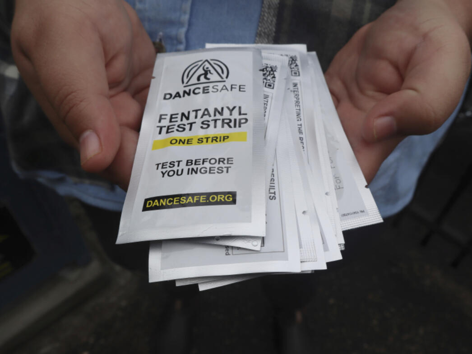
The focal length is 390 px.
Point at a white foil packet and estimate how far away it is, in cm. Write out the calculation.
Pixel: (271, 134)
Edge pixels: (240, 246), (281, 56)
Apparent size = sqrt((281 - 240)**2 + (246 - 56)**2) = 194 px
Actual size ~ 9.2 cm
Distance from the camera = focal length * actual size / apparent size = 390 * 9.2 / 194 = 18.5 cm
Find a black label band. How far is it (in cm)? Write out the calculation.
Pixel: (189, 199)
Edge pixels: (142, 205), (235, 196)
Apparent size = sqrt((235 - 142)**2 + (205 - 196)**2) = 93 px
Actual size ~ 3.7 cm
Distance from the camera = focal length * actual size / apparent size = 390 * 3.7 / 93 = 15.5 cm
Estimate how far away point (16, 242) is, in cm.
24.9
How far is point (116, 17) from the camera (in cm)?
17.7
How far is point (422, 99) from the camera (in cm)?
15.0
